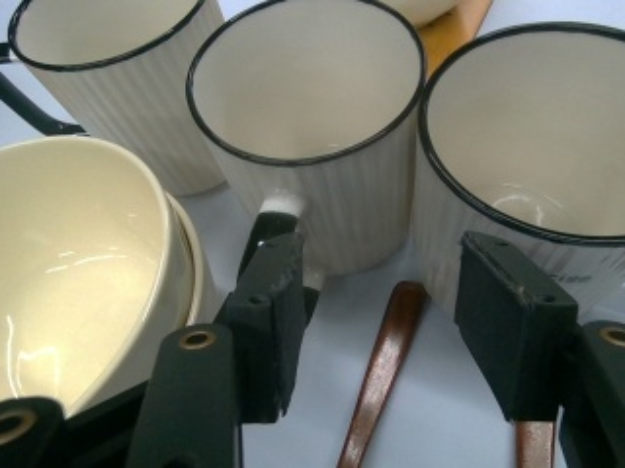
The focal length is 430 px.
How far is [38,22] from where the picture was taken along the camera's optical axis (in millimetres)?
204

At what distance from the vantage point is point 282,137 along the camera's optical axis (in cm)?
22.4

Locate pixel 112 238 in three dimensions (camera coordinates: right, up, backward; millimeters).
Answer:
(-86, -2, -190)

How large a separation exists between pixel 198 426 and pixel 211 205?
20.3 cm

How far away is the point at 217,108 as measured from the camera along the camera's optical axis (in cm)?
17.2

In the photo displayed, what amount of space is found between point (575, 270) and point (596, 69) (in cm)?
8.0

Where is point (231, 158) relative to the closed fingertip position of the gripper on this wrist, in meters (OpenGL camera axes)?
(-0.043, 0.031, -0.027)

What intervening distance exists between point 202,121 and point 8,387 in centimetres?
13.2

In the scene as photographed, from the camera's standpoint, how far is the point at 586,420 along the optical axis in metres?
0.063

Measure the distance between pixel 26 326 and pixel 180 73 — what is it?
0.411ft

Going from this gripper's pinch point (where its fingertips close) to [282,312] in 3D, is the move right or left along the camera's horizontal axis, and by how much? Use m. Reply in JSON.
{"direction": "left", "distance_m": 0.023}

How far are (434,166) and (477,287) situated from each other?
0.145ft

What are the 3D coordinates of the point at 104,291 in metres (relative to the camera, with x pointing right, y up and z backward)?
(-0.089, -0.025, -0.190)

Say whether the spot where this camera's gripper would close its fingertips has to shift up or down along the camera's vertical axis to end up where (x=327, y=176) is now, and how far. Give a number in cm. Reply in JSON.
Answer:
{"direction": "up", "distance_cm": 2.5}

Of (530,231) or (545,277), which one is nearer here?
(545,277)

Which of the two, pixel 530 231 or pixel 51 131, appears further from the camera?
pixel 51 131

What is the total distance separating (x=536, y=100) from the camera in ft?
0.531

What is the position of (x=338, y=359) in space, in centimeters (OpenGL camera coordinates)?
(1.2, -5.7, -19.3)

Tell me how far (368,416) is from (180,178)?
0.153m

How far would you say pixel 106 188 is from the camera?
17.4 centimetres

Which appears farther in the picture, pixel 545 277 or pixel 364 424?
pixel 364 424

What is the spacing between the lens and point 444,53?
0.270 metres

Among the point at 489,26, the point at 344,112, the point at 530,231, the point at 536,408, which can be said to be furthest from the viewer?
the point at 489,26

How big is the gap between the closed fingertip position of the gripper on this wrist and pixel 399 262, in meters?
0.102

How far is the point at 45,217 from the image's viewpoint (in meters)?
0.184

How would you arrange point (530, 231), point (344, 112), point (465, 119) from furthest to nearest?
point (344, 112) → point (465, 119) → point (530, 231)

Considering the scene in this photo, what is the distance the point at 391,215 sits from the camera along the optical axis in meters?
0.172
